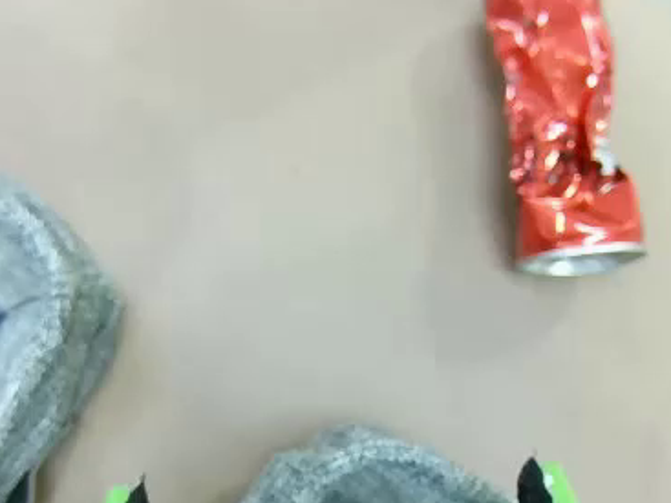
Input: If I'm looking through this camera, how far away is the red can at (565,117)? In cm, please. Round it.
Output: 25
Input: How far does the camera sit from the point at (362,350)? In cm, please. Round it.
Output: 25
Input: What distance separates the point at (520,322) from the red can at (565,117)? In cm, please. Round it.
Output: 9
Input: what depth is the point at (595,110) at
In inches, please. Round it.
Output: 10
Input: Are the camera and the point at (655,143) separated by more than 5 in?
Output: yes
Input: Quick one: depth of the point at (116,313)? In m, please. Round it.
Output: 0.24
